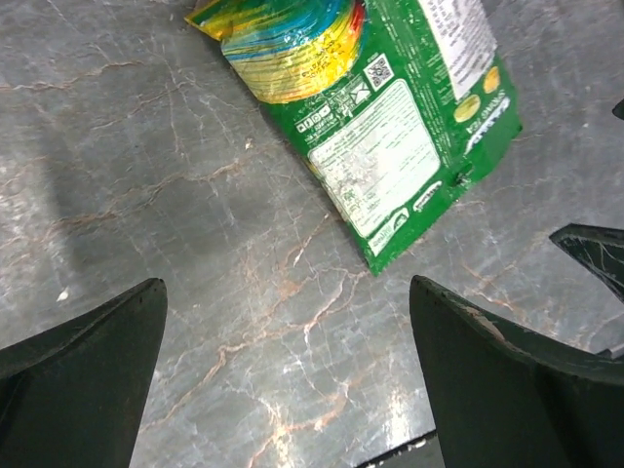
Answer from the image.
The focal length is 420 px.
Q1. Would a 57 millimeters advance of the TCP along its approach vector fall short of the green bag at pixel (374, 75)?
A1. Yes

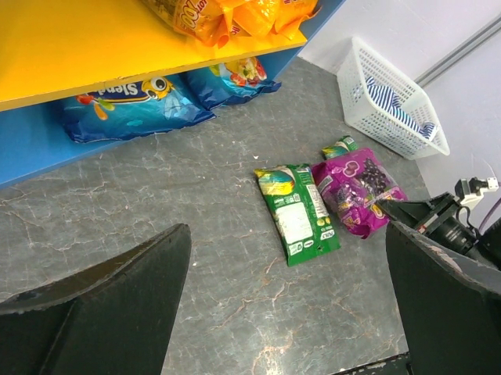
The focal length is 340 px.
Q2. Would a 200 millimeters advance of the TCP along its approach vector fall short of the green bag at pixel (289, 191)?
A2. Yes

